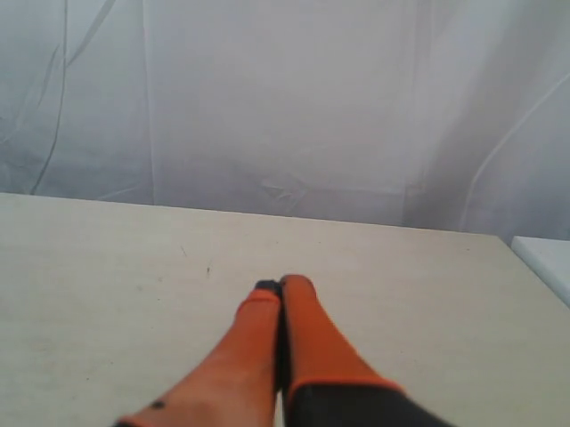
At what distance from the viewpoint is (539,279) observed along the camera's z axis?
61.8 cm

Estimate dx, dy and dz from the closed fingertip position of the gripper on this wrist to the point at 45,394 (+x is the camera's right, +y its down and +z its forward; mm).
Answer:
(-199, 135, 251)

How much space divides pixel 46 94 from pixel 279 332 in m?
0.868

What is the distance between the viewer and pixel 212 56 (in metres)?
0.776

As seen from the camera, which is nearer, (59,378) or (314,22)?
(59,378)

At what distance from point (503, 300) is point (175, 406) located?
0.587 meters

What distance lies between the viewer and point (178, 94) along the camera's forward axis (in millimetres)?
804

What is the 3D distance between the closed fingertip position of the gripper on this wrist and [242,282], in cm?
43.6

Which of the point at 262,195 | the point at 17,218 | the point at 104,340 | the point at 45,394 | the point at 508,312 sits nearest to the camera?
the point at 45,394

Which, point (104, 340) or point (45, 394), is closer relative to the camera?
point (45, 394)

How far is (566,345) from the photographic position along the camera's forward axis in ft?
1.602

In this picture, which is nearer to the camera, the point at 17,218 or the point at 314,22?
the point at 17,218

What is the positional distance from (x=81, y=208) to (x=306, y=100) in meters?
0.422

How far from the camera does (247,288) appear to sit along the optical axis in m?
0.535

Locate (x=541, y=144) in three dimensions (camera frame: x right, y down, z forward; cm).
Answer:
(46.9, -9.5, 80.8)

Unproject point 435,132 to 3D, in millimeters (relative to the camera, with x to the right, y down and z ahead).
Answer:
(279, -118, 810)

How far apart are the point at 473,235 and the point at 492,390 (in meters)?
0.356

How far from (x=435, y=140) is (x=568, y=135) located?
9.22 inches

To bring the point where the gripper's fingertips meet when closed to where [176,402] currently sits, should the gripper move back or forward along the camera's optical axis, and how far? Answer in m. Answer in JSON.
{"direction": "back", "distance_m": 0.056}

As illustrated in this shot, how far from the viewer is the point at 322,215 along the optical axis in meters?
0.880

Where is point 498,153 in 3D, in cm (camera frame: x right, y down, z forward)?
(39.6, -7.9, 81.8)

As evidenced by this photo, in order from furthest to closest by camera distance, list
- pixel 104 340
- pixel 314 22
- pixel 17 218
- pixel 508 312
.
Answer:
1. pixel 314 22
2. pixel 17 218
3. pixel 508 312
4. pixel 104 340

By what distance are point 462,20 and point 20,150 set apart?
2.756 ft

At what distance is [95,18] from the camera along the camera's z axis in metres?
0.761

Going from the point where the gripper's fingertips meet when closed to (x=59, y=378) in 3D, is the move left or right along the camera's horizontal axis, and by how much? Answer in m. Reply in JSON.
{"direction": "left", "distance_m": 0.196}

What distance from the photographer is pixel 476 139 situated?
811 millimetres

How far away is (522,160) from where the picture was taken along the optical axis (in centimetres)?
82.0
